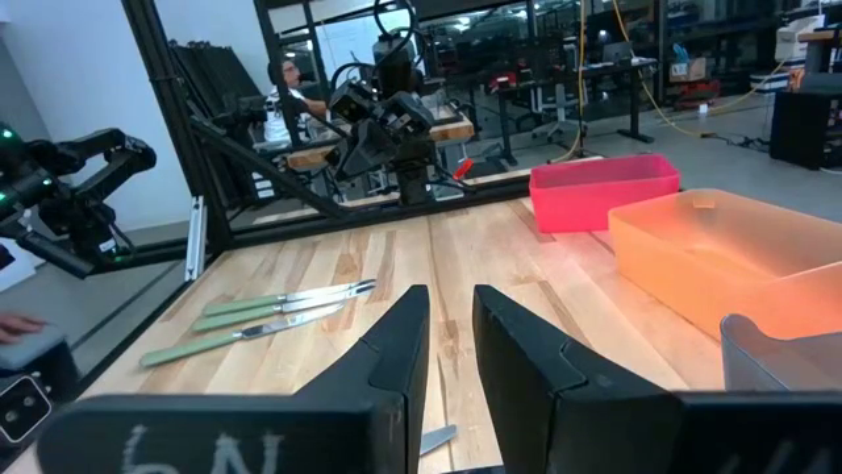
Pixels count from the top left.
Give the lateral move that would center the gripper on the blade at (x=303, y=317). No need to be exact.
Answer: left: 14 centimeters
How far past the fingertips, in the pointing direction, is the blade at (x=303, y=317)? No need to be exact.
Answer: 33 centimeters
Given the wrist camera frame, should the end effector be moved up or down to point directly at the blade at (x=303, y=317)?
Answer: down
